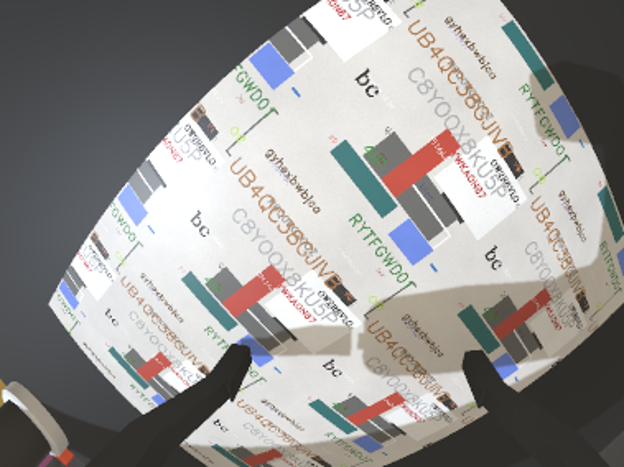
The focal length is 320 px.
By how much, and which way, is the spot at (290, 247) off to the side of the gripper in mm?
left 26
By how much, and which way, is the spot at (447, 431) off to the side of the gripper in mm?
right 51
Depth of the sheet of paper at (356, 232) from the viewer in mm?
122
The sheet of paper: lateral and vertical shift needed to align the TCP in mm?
left 0, up 57
